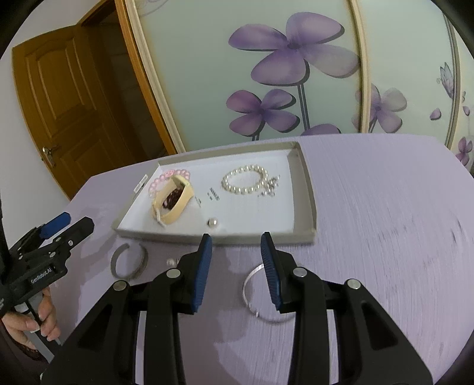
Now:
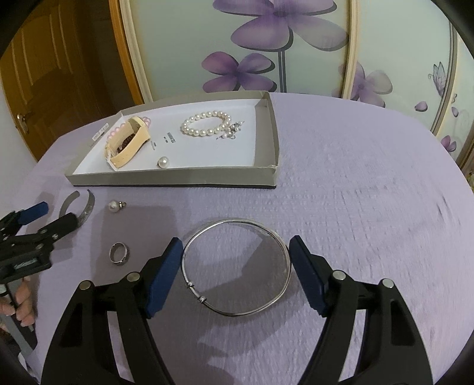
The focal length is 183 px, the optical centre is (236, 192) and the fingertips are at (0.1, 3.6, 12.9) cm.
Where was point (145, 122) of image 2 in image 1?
[186, 176]
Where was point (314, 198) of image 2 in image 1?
[345, 249]
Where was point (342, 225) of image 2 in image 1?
[367, 271]
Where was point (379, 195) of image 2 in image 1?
[399, 237]
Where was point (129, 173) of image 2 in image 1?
[185, 236]
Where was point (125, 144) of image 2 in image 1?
[171, 201]
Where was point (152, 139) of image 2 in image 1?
[196, 195]
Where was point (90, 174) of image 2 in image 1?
[142, 232]
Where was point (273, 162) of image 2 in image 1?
[312, 224]
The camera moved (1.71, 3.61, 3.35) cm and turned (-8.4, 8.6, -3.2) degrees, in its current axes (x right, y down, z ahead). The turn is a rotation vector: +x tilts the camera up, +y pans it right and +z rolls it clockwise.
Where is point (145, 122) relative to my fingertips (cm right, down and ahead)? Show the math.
Match in image 1: (186, 176)
Lens distortion: too large to triangulate
Depth ≈ 26.6 cm
Right of the camera ≈ -15.3 cm
Down from the camera ≈ -11.9 cm
Offset = (right, down, depth) − fingertips = (-15.3, -11.9, 26.6) − (0.1, 3.6, 12.9) = (-15.4, -15.5, 13.7) cm
If I closed now, would that point be between the fingertips? no
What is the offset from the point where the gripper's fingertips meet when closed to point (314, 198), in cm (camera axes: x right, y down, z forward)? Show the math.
Match in image 1: (345, 249)
Lens distortion: too large to triangulate
Depth ≈ 15.6 cm
Right of the camera ≈ 7.1 cm
Down from the camera ≈ 0.6 cm
Offset = (right, down, depth) − fingertips = (7.1, 0.6, 15.6) − (0.1, 3.6, 12.9) = (7.0, -3.0, 2.7) cm
If I closed now, would that point be between the fingertips? no
